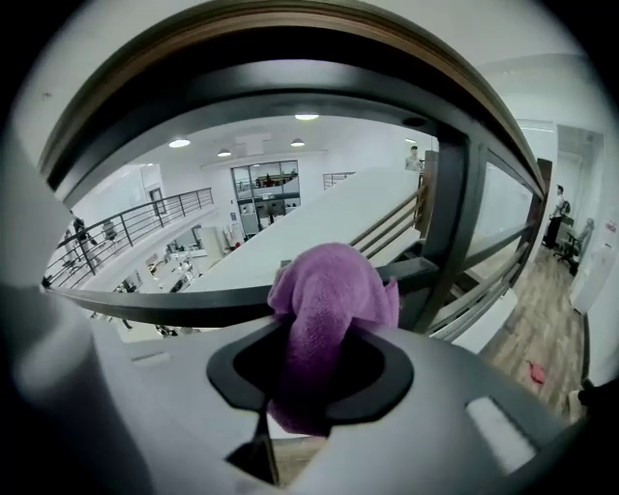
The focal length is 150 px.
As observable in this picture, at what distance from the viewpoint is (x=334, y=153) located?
5152mm

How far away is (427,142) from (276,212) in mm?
6972

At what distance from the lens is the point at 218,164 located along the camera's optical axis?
557.9cm

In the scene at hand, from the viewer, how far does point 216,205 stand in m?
6.50

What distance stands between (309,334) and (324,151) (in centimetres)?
744.8

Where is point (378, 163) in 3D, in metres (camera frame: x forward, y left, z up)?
(2.801, -1.412, 1.722)

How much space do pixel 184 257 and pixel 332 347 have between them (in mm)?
6221

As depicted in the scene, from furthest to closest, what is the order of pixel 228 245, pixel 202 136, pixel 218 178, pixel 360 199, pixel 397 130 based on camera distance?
1. pixel 228 245
2. pixel 218 178
3. pixel 202 136
4. pixel 397 130
5. pixel 360 199

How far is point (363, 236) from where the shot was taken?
172.3 cm

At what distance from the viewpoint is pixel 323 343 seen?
81 millimetres

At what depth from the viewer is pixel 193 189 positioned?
198.16 inches

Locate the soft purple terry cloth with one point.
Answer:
[330, 301]

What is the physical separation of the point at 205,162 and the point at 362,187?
295.29 inches

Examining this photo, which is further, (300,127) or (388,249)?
(300,127)

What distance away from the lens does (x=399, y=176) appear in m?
1.55

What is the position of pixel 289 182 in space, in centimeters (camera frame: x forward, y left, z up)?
(707.6, 125.2, 309.4)

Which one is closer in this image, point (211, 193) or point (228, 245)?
point (211, 193)

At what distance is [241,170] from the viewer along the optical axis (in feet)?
21.10
